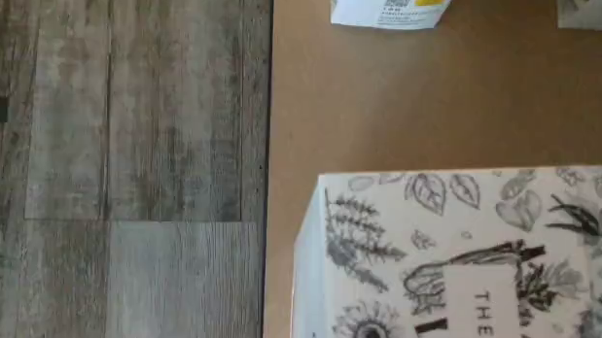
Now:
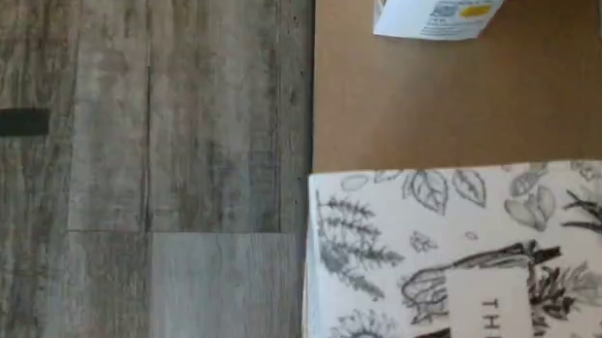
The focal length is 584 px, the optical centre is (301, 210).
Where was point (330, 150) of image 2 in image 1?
[286, 138]
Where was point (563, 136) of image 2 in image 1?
[517, 126]
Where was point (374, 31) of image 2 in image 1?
[332, 20]
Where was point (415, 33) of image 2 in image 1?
[372, 22]
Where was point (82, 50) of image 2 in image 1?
[41, 37]
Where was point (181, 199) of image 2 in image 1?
[141, 188]
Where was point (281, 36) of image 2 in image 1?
[244, 25]
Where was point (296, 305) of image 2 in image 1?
[256, 294]
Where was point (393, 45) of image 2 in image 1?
[350, 34]
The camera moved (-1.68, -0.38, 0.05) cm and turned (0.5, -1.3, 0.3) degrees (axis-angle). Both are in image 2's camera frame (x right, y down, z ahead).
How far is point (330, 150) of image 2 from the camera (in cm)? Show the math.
In image 1: (286, 138)
Lens distortion: small
Without the rotation = (286, 138) rotated by (-0.5, 1.3, -0.3) degrees = (299, 143)
Shift in x = 299 − 330 = -31 px
Pixels from centre = 299 − 301 = -2 px
Depth = (focal length × move right − pixels from centre × move ahead) / shift = (584 × (-1.68) − (-2) × 0.05) / (-31) = (-981.12 − (-0.1)) / (-31) = -981.02 / (-31) = 31.6 cm
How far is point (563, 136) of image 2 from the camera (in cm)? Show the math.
In image 1: (517, 126)
Lens distortion: small
Without the rotation = (517, 126) rotated by (-0.5, 1.3, -0.3) degrees = (531, 129)
Shift in x = 531 − 563 = -32 px
Pixels from centre = 531 − 301 = 230 px
Depth = (focal length × move right − pixels from centre × move ahead) / shift = (584 × (-1.68) − 230 × 0.05) / (-32) = (-981.12 − 11.5) / (-32) = -992.62 / (-32) = 31.0 cm
